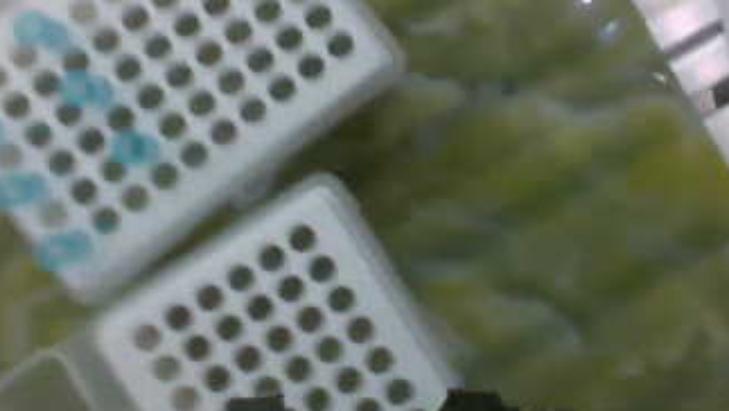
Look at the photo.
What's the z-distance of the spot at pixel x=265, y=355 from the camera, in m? 0.298 meters.
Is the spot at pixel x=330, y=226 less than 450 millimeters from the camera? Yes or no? Yes.
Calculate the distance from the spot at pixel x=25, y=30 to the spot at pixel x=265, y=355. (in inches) 4.5 inches.
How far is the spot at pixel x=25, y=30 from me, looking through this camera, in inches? 11.4 inches.
